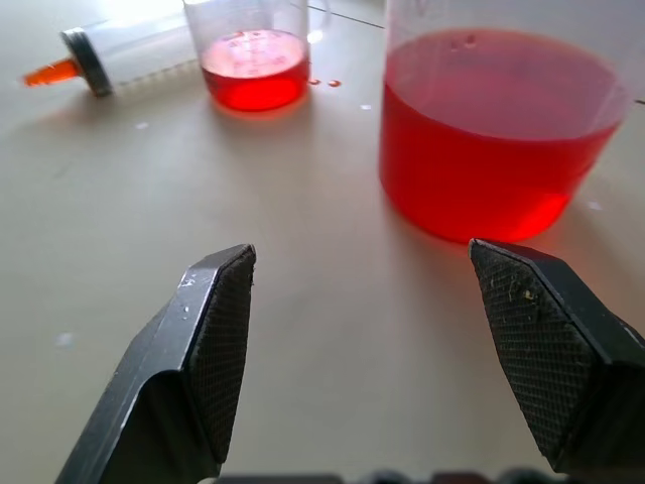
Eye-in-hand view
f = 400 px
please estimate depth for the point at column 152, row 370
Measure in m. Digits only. 0.06
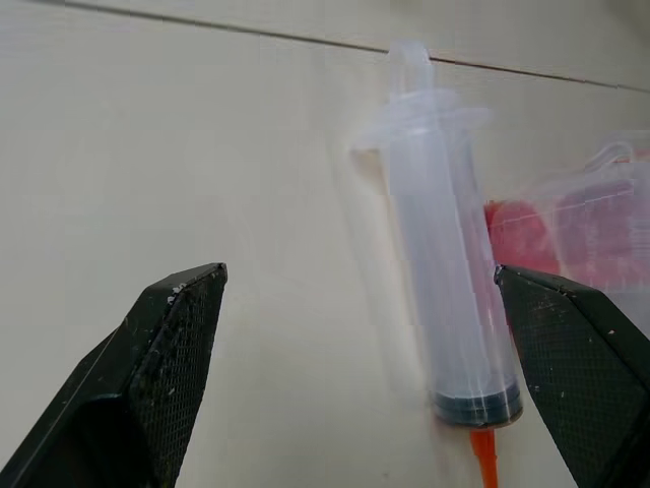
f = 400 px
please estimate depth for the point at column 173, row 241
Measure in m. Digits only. 0.12
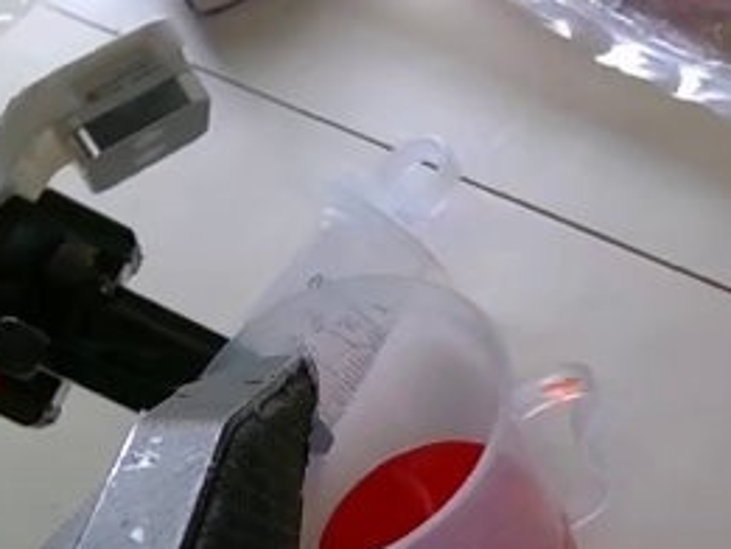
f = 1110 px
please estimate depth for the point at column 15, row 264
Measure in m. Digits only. 0.28
